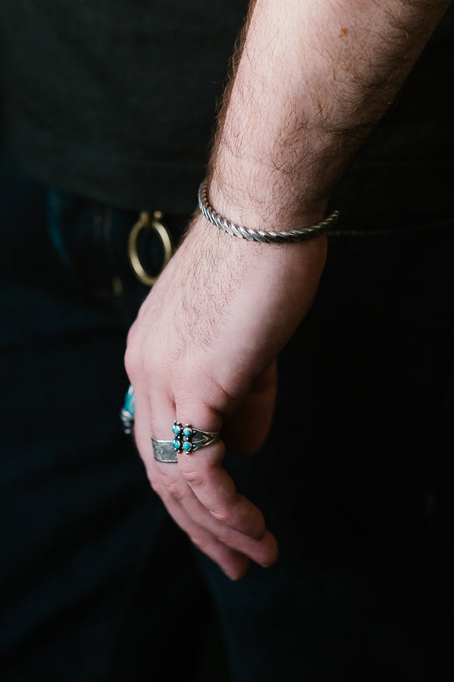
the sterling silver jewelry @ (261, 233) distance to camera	41.7cm
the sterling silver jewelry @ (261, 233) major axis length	6.3cm
